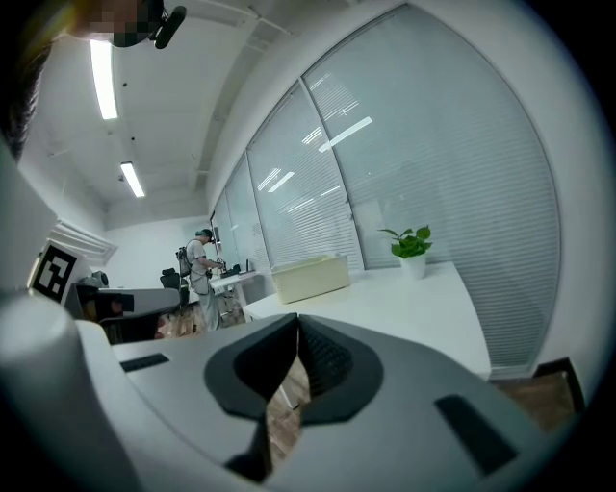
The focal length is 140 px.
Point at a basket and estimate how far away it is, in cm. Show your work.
Location: (311, 278)
Endpoints: (275, 287), (347, 268)
Size in pixels = sqrt((347 - 275)**2 + (287 - 268)**2) = 74 px
Physical size ~ 31.6 cm
Depth = focal length * physical size / size in pixels = 140 * 31.6 / 74 = 59.8 cm
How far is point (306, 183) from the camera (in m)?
1.038
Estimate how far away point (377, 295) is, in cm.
45.0
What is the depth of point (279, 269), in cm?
78.3
